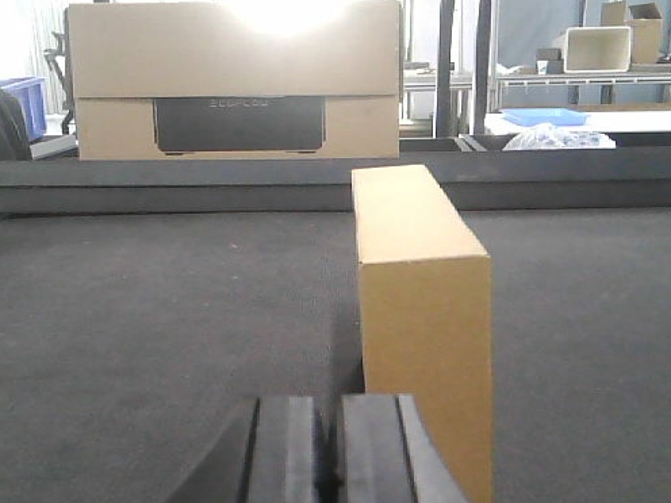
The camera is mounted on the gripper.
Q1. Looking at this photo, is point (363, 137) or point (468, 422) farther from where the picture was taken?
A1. Point (363, 137)

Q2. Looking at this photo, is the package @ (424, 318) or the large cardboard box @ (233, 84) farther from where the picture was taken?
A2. The large cardboard box

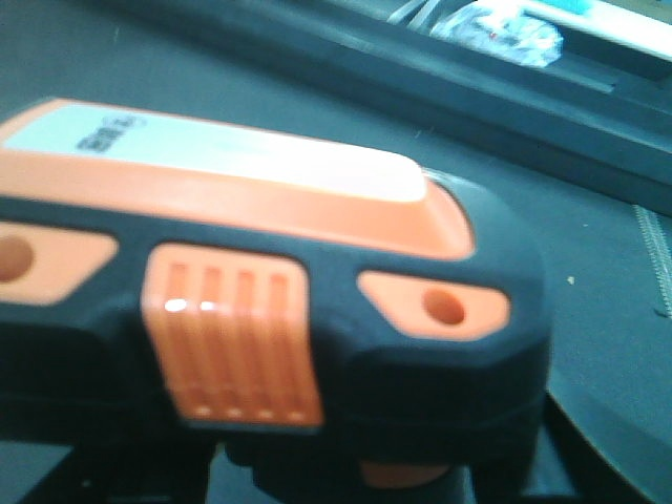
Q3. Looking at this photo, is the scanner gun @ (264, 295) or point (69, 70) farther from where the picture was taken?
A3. Point (69, 70)

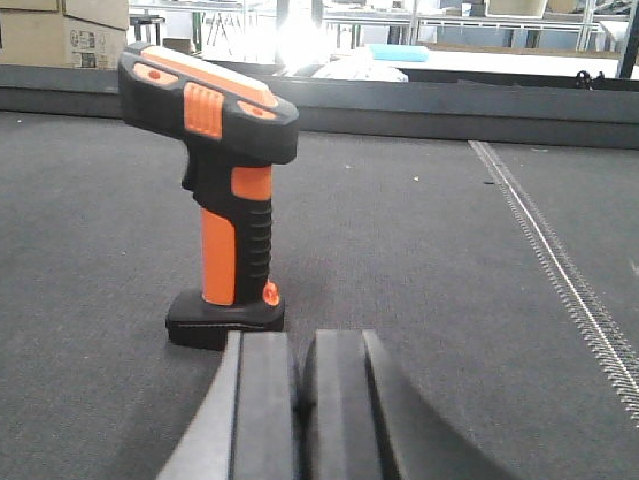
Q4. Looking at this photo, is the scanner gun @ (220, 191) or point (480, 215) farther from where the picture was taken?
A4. Point (480, 215)

